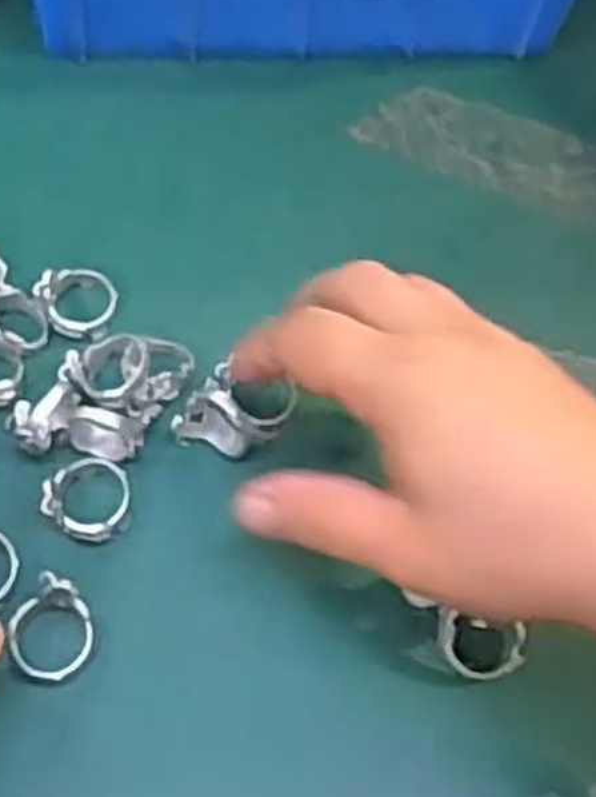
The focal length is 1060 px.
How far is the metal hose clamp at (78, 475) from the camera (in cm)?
33.4
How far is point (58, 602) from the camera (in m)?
0.301
